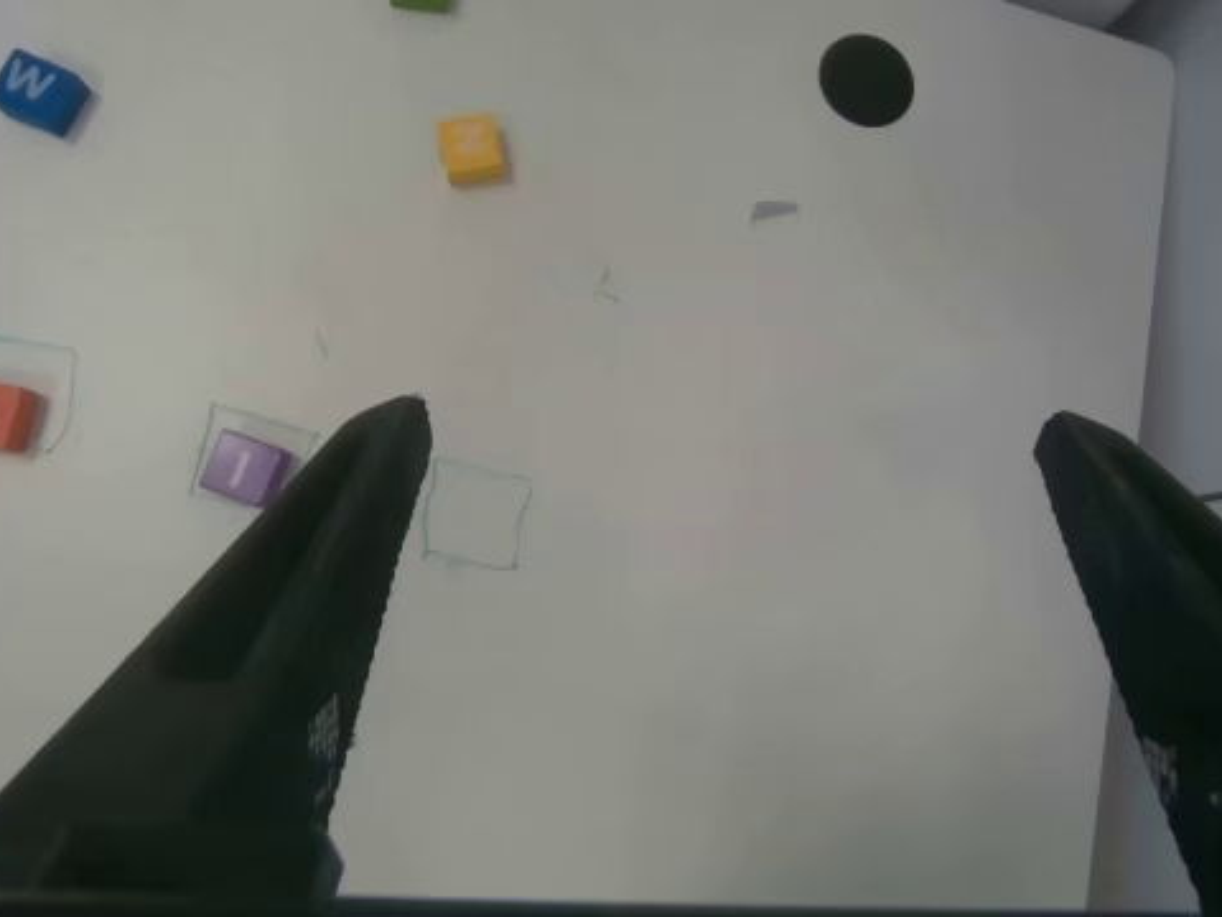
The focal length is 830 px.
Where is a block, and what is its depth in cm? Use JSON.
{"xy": [39, 92], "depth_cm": 39.5}
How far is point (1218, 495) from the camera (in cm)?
44.9
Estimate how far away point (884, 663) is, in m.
0.44
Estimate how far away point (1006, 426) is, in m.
0.47
